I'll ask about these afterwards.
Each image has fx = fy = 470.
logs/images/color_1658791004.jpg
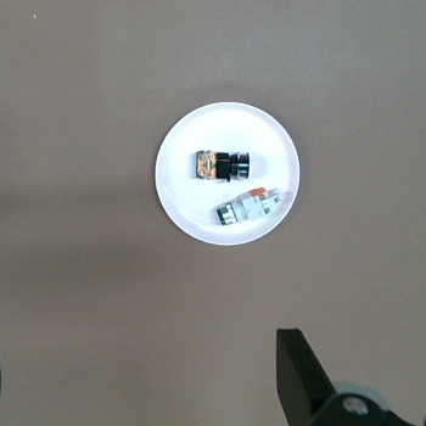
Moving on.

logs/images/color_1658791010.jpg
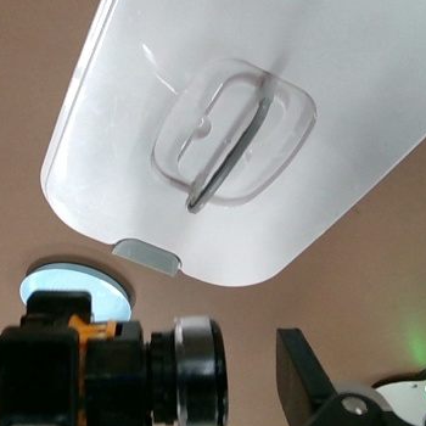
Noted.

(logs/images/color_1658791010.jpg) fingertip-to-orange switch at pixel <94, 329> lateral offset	15 mm left
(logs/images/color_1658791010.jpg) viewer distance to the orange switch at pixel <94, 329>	164 mm
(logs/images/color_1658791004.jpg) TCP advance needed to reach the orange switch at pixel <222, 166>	437 mm
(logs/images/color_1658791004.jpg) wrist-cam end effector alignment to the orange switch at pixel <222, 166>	83 mm right, 11 mm up
